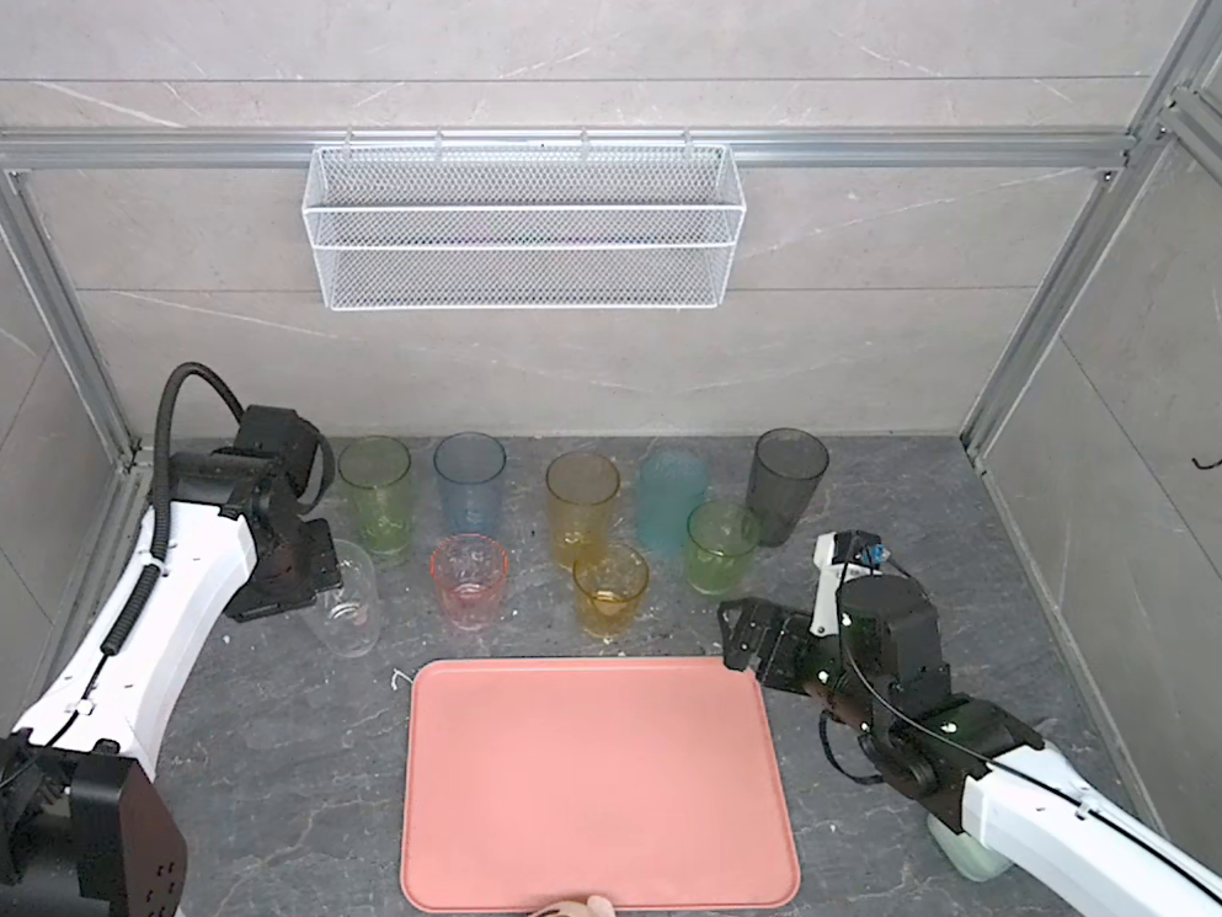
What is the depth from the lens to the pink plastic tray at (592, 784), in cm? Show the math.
Physical size ≈ 39.1 cm
Opposite edges: (401, 784), (784, 784)
Apparent size = 784 - 401 = 383 px
Focal length ≈ 900 px
Depth = focal length · physical size / apparent size = 900 · 39.1 / 383 = 91.9 cm
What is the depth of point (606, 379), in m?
1.202
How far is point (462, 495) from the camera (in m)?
1.042
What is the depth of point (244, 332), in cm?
114.7
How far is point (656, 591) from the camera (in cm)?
108.3
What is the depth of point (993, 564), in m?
1.110
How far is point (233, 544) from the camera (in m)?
0.572
